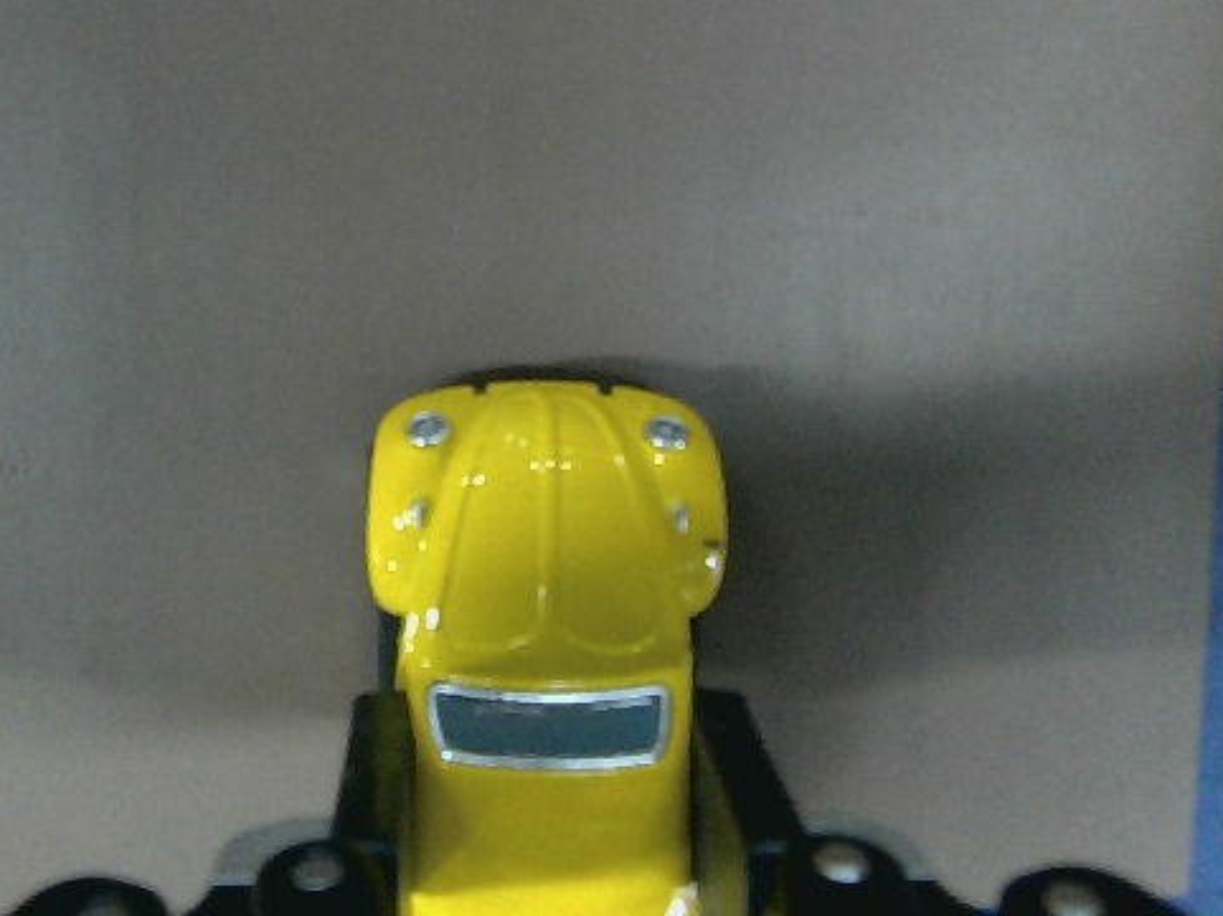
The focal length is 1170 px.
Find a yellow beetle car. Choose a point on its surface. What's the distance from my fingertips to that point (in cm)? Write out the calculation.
Where the fingertips would meet: at (559, 753), depth ≈ 16.0 cm
Yellow beetle car: at (544, 511), depth ≈ 14.8 cm
Forward = object depth - fingertip depth = 14.8 - 16.0 = -1.2 cm
Right of the fingertips ≈ -0.3 cm
Down from the fingertips ≈ -3.5 cm
Total distance = √(forward² + right² + down²) = √((-1.2)² + (-0.3)² + (-3.5)²) = 3.7 cm
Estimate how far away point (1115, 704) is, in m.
0.186
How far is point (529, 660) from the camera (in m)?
0.142
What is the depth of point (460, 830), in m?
0.140
